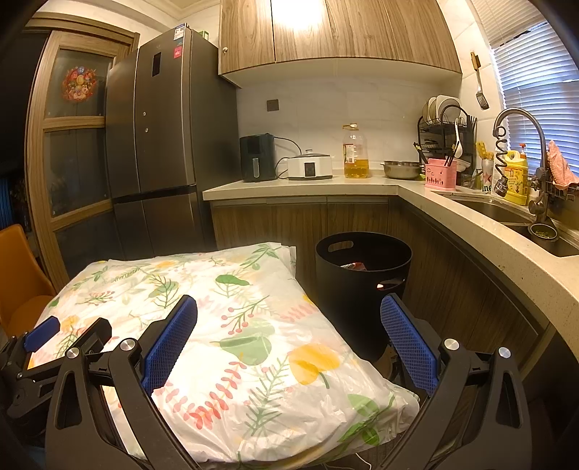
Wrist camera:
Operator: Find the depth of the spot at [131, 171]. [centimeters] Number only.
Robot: 101.4
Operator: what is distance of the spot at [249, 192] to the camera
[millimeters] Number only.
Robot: 1060
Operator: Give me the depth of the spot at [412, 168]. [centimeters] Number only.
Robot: 114.3
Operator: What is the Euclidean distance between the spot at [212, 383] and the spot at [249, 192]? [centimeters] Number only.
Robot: 91.2
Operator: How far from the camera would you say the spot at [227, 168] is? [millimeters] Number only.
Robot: 1357
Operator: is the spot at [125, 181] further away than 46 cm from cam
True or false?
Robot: true
